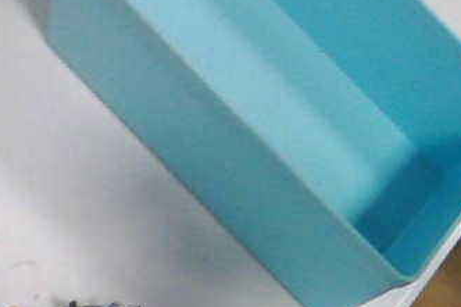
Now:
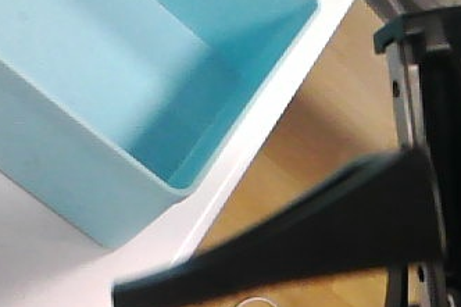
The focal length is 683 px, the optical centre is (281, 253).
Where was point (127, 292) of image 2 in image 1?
moved
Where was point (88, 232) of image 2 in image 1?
[305, 303]
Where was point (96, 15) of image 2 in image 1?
[326, 116]
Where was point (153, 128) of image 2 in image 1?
[364, 216]
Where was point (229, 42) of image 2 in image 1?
[437, 145]
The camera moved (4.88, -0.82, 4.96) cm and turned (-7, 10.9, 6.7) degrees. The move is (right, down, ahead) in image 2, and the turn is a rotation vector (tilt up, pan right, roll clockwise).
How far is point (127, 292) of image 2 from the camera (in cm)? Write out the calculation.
In image 1: it moved, so can't triangulate
Estimated depth: about 19.1 cm
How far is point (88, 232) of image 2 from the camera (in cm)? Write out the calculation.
In image 1: (305, 303)
Lens distortion: small
With the camera's turn undone = (305, 303) rotated by (7, -10.9, -6.7) degrees = (175, 224)
Disparity in x = 175 - 88 = 87 px
Pixels from centre = 175 - 281 = -106 px
Depth = (focal length * move right - pixels from centre * move ahead) / disparity = (683 * 4.88 - (-106) * 4.96) / 87 = (3333.04 - (-525.76)) / 87 = 3858.8 / 87 = 44.4 cm
